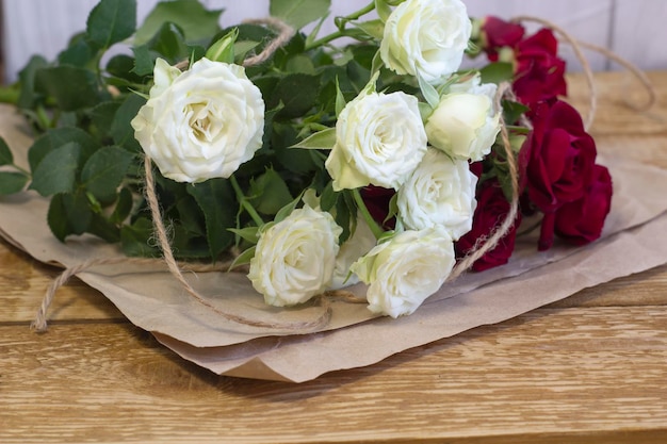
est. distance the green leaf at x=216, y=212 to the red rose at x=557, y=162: 0.17 m
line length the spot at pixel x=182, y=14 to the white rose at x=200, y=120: 0.21 m
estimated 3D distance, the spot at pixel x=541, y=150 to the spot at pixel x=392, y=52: 0.10 m
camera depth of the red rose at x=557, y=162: 0.61 m
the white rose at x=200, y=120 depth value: 0.55 m
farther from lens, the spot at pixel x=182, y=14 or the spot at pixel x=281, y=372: The spot at pixel x=182, y=14
